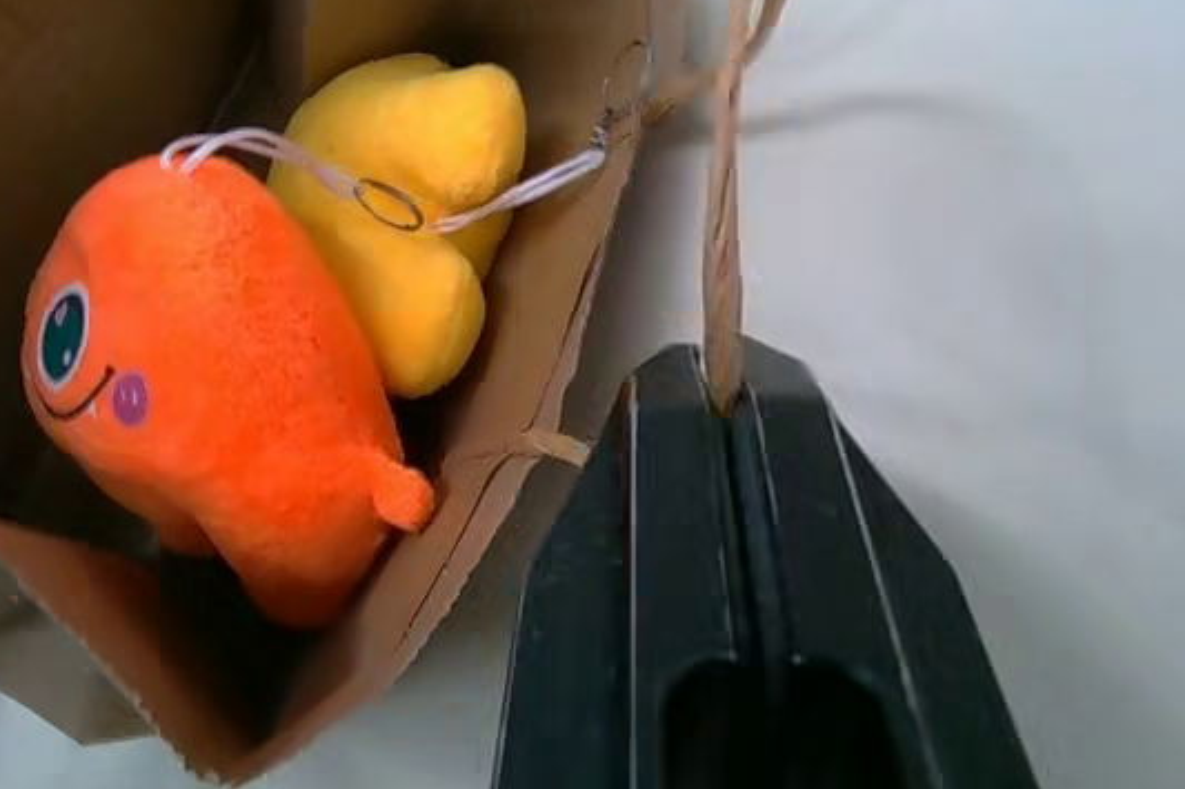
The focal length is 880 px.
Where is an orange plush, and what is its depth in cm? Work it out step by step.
Position in the image: (203, 376)
Endpoints: (65, 220), (386, 540)
Apparent span = √((386 - 65)² + (540 - 220)²) = 453 px
True span ≈ 8.8 cm
Depth = focal length · true span / apparent span = 880 · 8.8 / 453 = 17.1 cm
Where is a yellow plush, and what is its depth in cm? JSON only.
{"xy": [416, 218], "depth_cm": 18.9}
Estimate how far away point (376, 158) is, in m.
0.193
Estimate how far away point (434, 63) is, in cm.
21.6
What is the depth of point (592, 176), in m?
0.197
